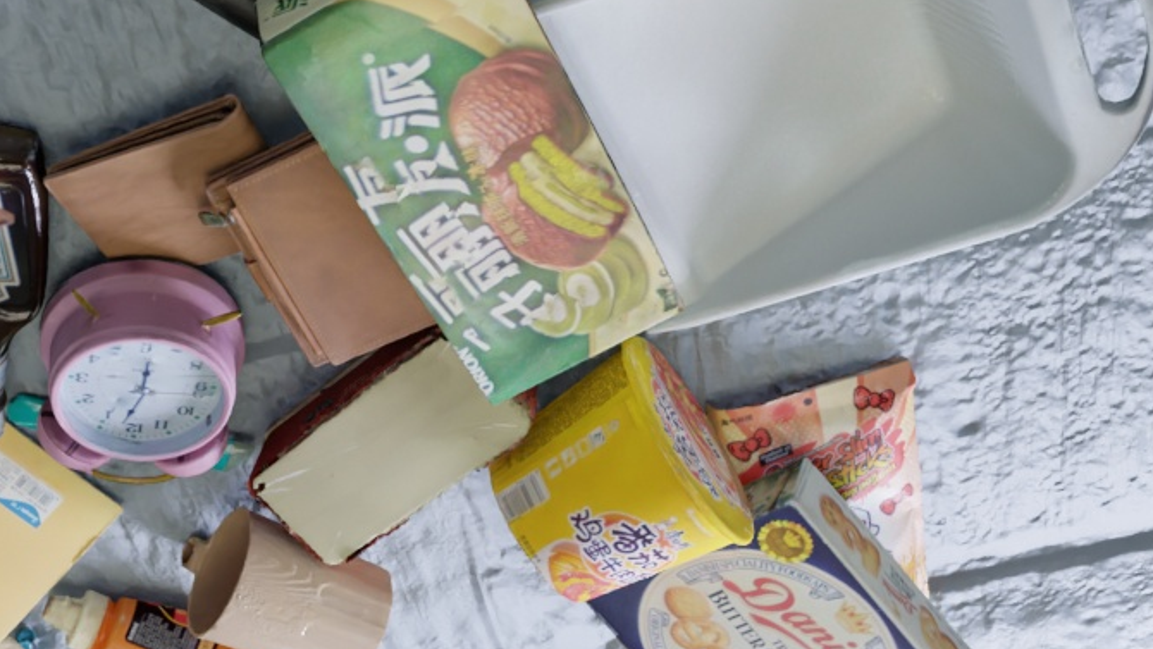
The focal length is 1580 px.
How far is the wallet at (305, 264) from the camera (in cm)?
83.3
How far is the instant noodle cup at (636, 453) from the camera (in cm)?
92.8
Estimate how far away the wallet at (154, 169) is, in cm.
84.4
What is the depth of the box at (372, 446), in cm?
92.5
